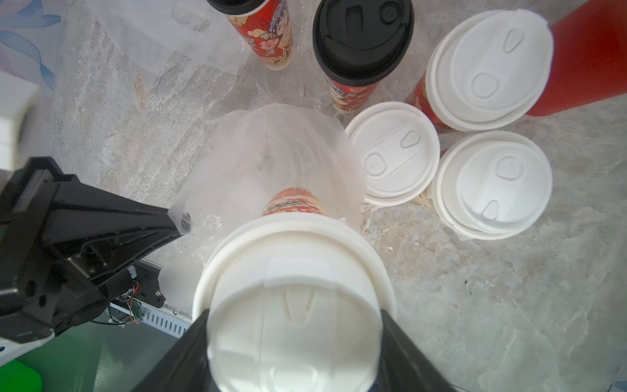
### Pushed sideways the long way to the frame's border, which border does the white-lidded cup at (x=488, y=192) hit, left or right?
left

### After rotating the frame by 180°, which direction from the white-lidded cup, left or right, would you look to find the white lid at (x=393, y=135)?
right

